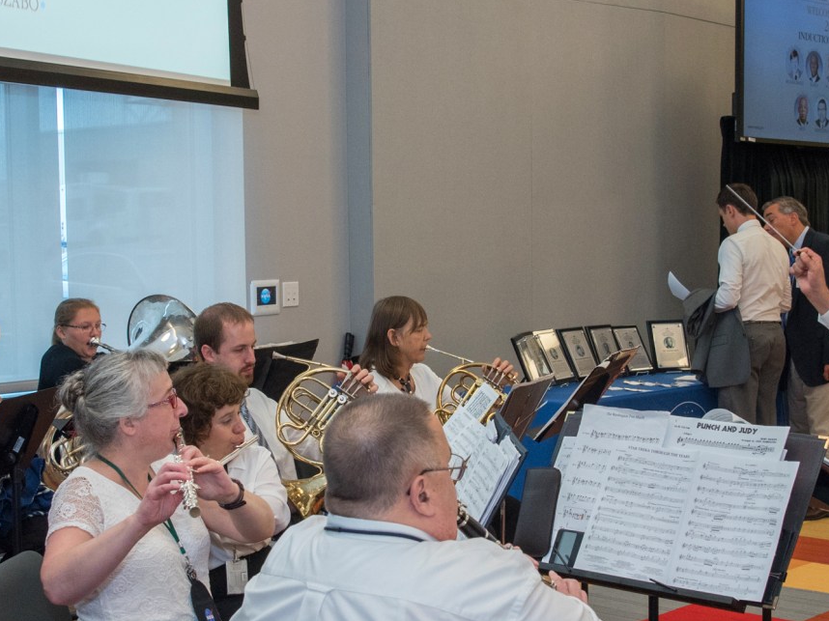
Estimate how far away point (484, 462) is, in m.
3.469
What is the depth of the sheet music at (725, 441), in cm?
295.1
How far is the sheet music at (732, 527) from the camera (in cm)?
286.5
